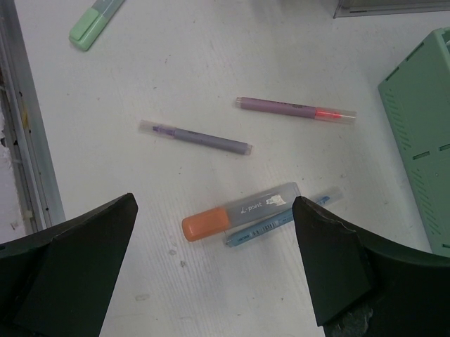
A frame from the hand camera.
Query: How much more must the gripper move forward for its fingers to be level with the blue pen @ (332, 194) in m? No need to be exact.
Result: 0.07
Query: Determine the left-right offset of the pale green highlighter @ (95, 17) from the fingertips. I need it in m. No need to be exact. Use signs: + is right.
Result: -0.14
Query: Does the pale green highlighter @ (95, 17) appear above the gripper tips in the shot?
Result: yes
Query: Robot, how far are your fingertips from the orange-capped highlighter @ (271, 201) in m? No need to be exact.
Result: 0.13
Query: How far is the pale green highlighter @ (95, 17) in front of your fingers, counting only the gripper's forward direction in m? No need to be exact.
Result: 0.25
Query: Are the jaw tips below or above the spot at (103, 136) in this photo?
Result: below
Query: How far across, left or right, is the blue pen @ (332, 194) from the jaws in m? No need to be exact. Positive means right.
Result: 0.11
